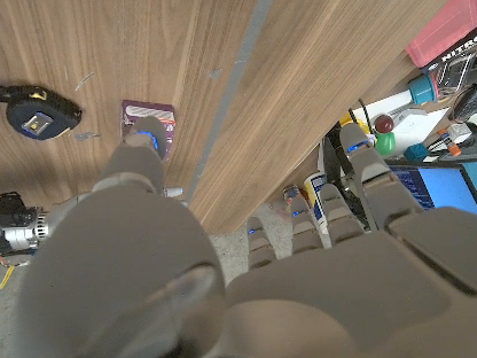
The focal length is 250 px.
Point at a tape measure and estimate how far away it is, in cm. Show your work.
Position in the image: (39, 109)
Edge pixels: (15, 128), (36, 85)
Span in the image = sqrt((36 - 15)**2 + (128 - 85)**2) = 48 px
Physical span ~ 5.9 cm
Depth = focal length * physical span / span in the image = 250 * 5.9 / 48 = 30.7 cm
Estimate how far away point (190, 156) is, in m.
0.520
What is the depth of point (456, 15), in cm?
49.1
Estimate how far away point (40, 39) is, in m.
0.277
